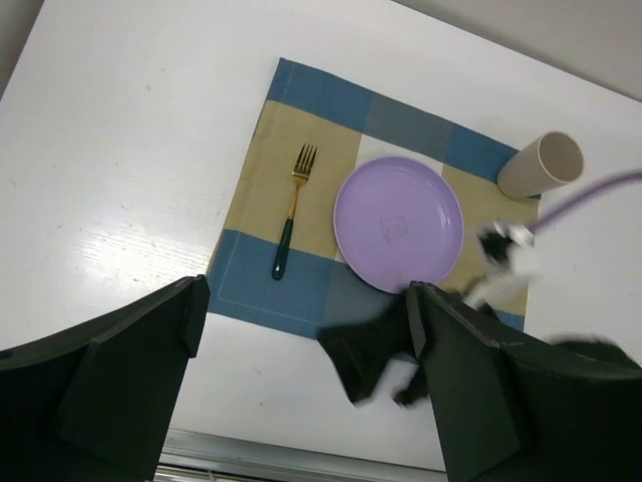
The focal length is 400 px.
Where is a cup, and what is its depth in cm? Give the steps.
Position in the image: (549, 163)
Opposite edges: (528, 145), (550, 188)
Apparent span = √((550 - 528)² + (188 - 145)²) = 48 px
Real span ≈ 6.8 cm
Depth = focal length × real span / apparent span = 400 × 6.8 / 48 = 56.7 cm
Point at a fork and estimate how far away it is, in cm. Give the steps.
Position in the image: (304, 165)
Opposite edges: (272, 279), (309, 145)
Apparent span = √((309 - 272)² + (279 - 145)²) = 139 px
Real span ≈ 19.8 cm
Depth = focal length × real span / apparent span = 400 × 19.8 / 139 = 57.0 cm
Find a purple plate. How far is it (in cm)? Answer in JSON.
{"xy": [397, 213], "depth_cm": 58.0}
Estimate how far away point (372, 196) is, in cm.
57.4
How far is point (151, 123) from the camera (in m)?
0.520
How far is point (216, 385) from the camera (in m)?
0.487
